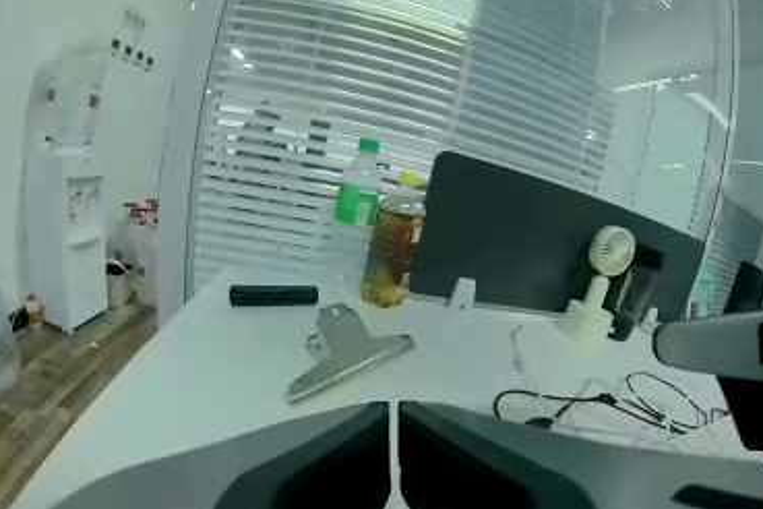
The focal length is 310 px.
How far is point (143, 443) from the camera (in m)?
0.158
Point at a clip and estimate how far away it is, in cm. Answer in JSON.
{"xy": [346, 352], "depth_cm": 30.0}
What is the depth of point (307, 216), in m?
0.508
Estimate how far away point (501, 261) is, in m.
0.525
